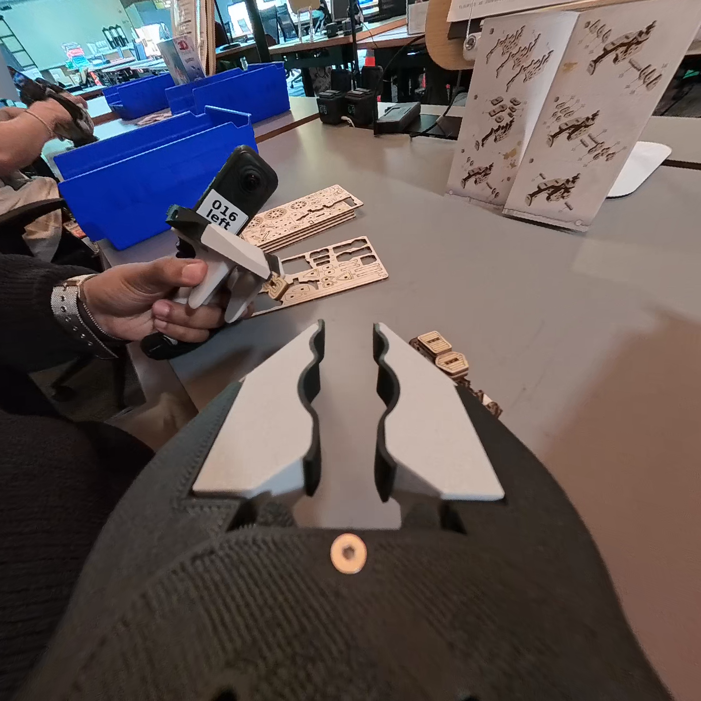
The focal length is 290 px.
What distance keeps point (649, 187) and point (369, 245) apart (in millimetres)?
328

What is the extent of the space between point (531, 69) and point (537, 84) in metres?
0.02

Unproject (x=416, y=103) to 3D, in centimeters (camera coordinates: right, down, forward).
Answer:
(14.4, -54.1, 64.3)

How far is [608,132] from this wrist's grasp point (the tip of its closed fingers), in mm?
318

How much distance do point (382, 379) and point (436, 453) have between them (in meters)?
0.04

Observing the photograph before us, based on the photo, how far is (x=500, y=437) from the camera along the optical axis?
7.6 centimetres

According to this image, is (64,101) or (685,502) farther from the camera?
(64,101)

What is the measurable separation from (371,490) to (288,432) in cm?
12.7

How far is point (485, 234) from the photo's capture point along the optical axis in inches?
13.08

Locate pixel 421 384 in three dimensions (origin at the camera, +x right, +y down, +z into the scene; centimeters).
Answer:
(2.3, 1.1, 9.3)

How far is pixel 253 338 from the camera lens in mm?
285

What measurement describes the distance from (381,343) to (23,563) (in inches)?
8.32

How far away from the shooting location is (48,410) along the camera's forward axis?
1.279 ft

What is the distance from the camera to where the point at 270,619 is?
4.3 cm

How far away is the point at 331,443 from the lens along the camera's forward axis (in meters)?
0.20

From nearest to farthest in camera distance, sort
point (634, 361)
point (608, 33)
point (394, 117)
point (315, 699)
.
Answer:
point (315, 699)
point (634, 361)
point (608, 33)
point (394, 117)

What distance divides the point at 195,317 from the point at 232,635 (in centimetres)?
23.8

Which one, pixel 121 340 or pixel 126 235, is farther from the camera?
pixel 126 235

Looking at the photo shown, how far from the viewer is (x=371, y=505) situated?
0.578 feet

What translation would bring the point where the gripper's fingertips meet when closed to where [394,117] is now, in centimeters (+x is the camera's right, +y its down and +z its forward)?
(9.1, -46.7, 45.4)

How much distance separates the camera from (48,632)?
0.14 meters

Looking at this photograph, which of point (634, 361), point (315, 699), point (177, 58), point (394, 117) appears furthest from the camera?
point (177, 58)

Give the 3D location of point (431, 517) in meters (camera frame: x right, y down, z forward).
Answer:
(0.016, 0.033, 0.058)

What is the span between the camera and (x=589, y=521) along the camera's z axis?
0.15 m

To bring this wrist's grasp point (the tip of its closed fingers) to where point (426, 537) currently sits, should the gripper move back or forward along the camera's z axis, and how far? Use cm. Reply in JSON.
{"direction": "back", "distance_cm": 10.1}

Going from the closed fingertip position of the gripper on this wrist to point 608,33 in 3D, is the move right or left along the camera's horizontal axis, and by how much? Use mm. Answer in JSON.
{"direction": "right", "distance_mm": 219}

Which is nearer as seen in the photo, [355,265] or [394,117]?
[355,265]
